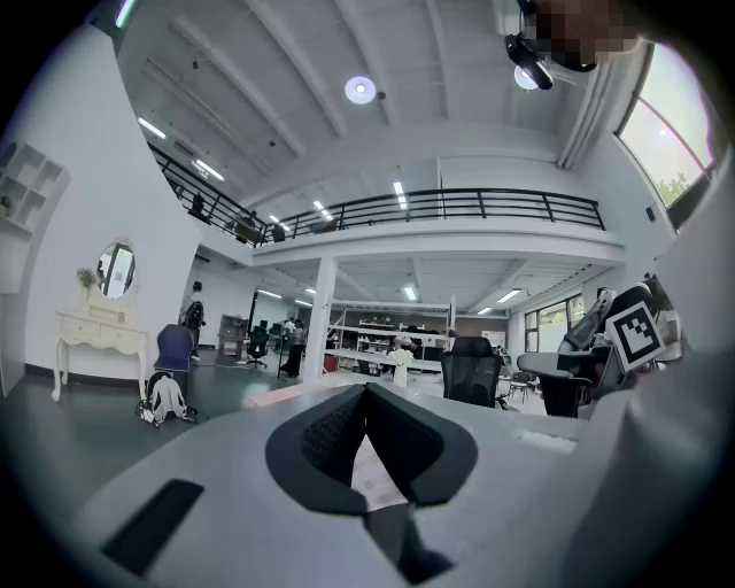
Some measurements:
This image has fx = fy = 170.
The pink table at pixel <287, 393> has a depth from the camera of 0.76 m.
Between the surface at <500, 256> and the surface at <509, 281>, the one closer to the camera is the surface at <500, 256>.
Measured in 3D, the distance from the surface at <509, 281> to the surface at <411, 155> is 3.49 m.
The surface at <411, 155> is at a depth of 3.25 m.
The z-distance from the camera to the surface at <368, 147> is 3.69 m.
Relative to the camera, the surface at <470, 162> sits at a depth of 2.87 m.
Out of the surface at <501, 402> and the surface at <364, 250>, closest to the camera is the surface at <501, 402>.
